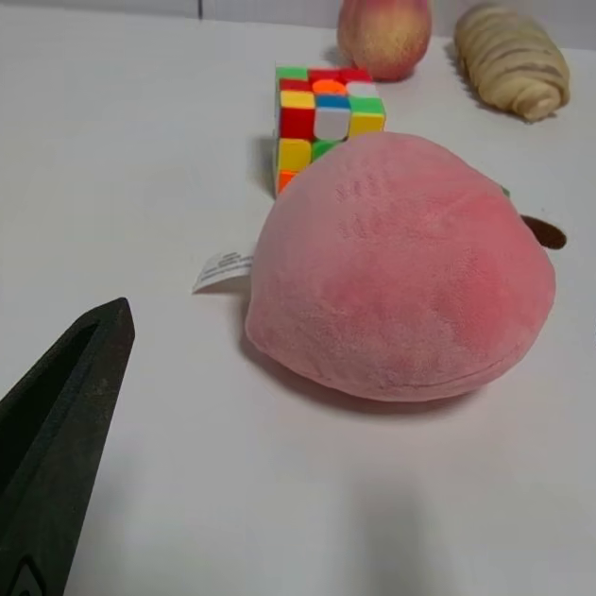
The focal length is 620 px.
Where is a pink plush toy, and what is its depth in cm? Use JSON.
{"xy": [404, 270], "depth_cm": 20.8}
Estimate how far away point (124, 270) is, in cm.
30.8
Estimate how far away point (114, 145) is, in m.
0.393
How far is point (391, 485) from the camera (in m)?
0.228
